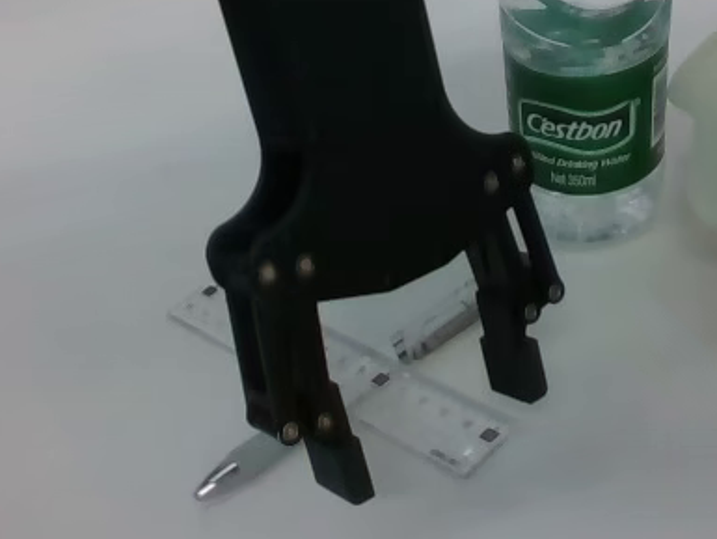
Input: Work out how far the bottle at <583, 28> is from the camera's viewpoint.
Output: 37.5 centimetres.
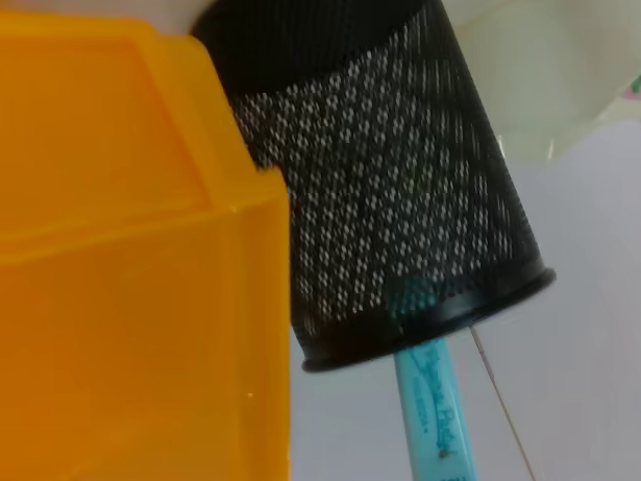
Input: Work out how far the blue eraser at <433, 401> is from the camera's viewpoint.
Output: 15.7 centimetres.
